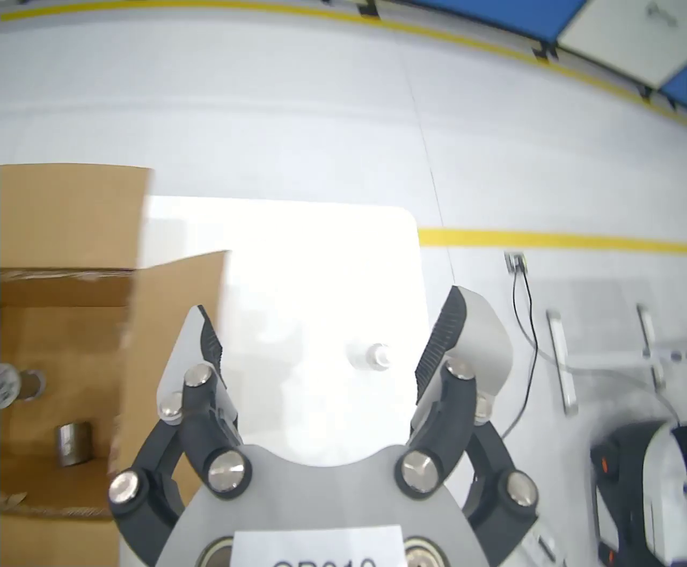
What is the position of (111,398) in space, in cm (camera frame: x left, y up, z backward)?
(31.4, -16.3, -34.8)

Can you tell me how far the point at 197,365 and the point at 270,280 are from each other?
356 mm

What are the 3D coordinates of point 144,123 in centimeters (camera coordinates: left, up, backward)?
(91.4, 75.2, -116.5)

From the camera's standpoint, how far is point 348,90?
4.728 ft

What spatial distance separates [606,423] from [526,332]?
0.587 m

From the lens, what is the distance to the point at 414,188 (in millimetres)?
1330

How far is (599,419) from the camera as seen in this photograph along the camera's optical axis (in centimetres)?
113.5

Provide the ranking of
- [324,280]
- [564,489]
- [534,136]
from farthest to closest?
[534,136] → [564,489] → [324,280]

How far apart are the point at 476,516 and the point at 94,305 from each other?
501 millimetres

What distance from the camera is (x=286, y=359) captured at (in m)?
0.409

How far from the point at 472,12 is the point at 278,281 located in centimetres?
256.7

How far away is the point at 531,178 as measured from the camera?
150.6cm

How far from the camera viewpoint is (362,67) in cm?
151.2

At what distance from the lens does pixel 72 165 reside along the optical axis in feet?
0.878

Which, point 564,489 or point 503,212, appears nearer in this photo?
point 564,489

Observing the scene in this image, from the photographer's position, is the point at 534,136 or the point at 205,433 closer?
the point at 205,433

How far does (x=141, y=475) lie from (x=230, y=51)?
1.962m

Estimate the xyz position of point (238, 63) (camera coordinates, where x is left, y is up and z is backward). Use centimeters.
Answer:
(54.5, 120.9, -136.1)

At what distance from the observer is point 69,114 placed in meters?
1.110

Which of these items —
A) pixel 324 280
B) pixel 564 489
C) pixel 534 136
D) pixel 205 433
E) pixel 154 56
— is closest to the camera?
pixel 205 433

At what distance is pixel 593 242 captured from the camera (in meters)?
1.462

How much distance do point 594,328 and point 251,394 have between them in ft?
5.735
